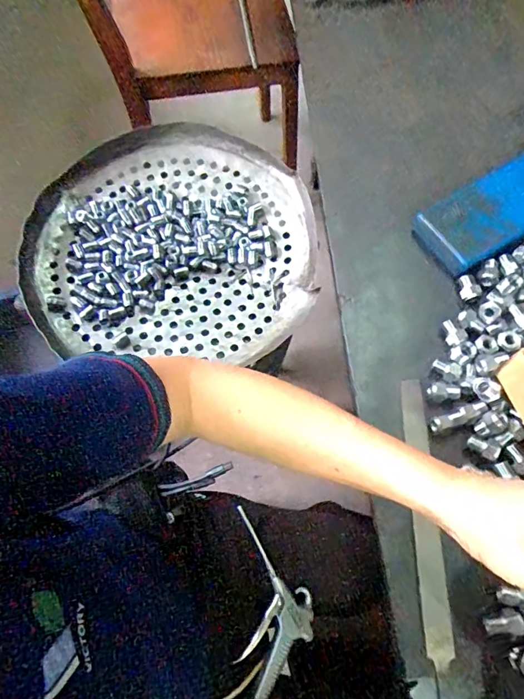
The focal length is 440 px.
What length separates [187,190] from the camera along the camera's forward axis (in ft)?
2.09

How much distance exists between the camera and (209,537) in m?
0.54

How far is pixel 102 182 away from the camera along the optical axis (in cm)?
63.7

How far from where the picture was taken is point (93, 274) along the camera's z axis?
22.81 inches

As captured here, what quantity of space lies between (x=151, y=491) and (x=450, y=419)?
34.2cm

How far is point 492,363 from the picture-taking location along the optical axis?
0.45 meters

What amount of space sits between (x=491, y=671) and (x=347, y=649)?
0.585ft

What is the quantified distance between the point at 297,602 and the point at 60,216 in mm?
589

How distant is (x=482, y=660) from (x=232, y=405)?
31.7cm

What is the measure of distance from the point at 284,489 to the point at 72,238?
69.8 cm

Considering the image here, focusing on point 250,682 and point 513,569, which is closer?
point 513,569

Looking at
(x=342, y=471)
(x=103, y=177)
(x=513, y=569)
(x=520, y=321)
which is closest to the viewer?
(x=513, y=569)

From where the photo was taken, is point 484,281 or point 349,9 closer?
point 484,281

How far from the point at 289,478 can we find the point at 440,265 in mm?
650

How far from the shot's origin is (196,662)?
487mm

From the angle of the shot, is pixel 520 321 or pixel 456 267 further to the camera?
pixel 456 267

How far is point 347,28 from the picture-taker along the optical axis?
0.78m

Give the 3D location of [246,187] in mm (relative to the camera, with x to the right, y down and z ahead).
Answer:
(-22, -230, 628)

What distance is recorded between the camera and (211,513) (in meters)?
0.54

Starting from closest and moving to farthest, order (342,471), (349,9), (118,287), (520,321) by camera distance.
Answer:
(342,471) < (520,321) < (118,287) < (349,9)

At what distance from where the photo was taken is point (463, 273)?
51.0 cm

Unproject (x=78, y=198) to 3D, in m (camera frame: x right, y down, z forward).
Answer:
(-0.264, -0.217, 0.637)

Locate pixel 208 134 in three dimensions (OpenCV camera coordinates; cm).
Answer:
(-7.9, -31.7, 65.6)
